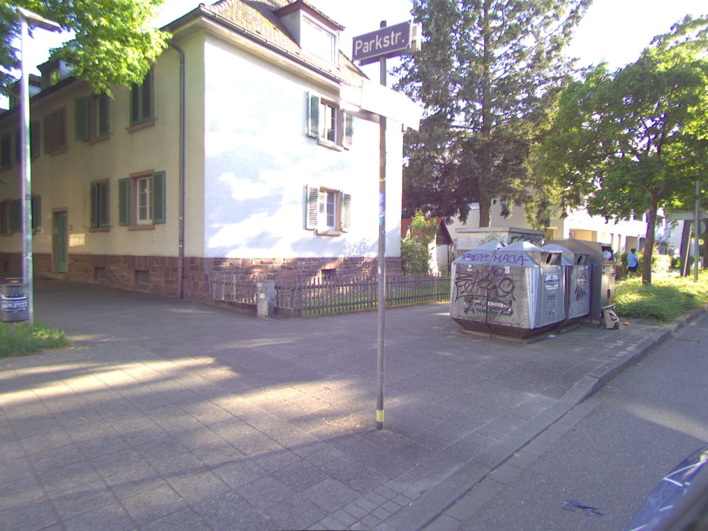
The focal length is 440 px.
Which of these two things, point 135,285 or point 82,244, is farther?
point 82,244

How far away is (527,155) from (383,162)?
24.4 meters

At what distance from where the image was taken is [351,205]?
15.3 metres

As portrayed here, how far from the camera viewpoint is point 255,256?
1186 centimetres

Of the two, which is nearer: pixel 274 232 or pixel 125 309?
pixel 125 309

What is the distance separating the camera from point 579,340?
768cm

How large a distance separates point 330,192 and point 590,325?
28.3ft

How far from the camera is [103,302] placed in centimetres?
975

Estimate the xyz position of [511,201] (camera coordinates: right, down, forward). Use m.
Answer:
(12.90, -5.12, 37.14)

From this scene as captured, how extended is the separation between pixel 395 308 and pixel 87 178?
11.0 metres

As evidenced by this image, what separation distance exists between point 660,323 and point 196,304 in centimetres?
1024

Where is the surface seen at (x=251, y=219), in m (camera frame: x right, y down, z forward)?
(-2.79, -1.20, 11.73)

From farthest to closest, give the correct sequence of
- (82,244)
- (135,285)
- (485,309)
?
(82,244) > (135,285) > (485,309)

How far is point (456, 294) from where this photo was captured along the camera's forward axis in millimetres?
8084

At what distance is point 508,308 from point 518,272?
1.95ft

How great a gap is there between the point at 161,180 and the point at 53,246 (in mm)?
7499

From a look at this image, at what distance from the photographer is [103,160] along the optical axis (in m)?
13.3

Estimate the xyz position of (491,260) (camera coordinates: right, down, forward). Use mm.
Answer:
(2321, -81, 7649)

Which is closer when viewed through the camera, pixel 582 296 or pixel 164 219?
pixel 582 296

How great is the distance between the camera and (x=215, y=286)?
1039 cm

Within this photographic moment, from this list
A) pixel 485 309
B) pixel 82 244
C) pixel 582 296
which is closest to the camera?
pixel 485 309

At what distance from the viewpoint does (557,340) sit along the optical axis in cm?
766

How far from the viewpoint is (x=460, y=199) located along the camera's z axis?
96.5 ft
